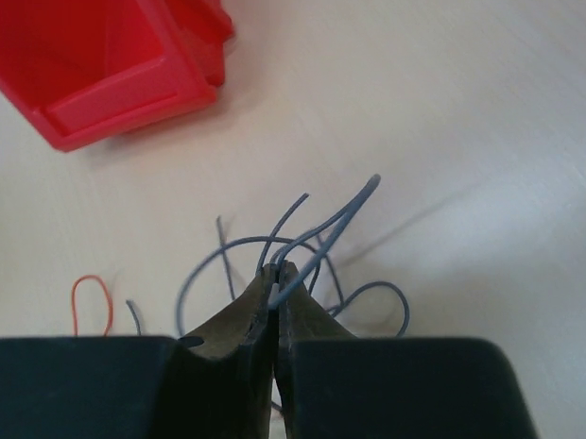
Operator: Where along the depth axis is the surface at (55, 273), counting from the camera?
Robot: 25.9 cm.
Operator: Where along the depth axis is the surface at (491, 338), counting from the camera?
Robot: 14.7 cm.
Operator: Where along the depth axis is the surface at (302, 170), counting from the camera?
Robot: 19.1 cm.
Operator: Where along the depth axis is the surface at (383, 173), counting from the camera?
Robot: 17.4 cm.
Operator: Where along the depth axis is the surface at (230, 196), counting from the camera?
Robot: 20.7 cm.
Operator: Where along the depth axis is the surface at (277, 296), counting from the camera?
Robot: 10.6 cm.
